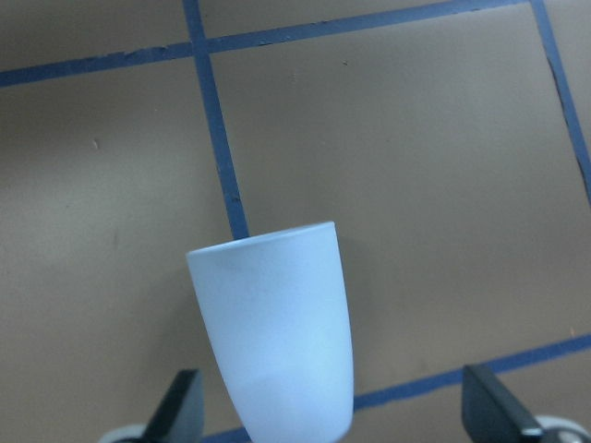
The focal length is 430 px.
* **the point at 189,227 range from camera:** 25.9 cm
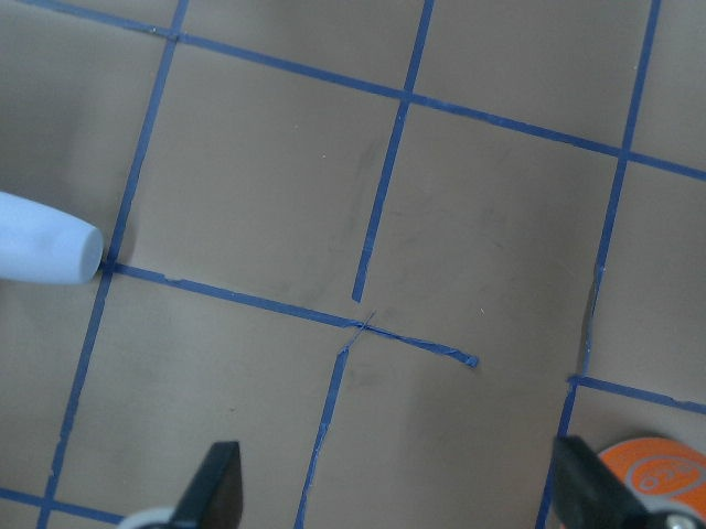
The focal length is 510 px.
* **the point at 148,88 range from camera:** 51.0 cm
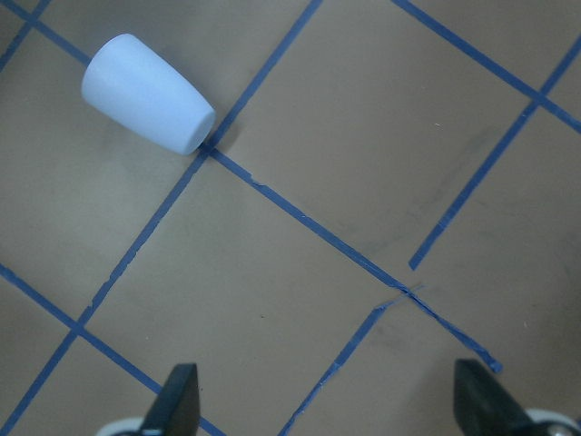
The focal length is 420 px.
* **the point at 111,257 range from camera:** 45.0 cm
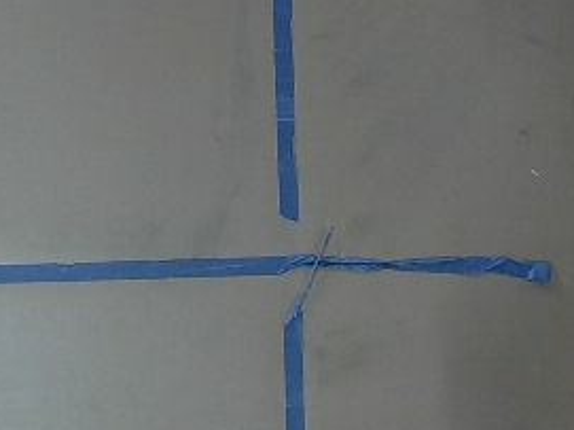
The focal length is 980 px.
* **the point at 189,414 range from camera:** 52.3 cm
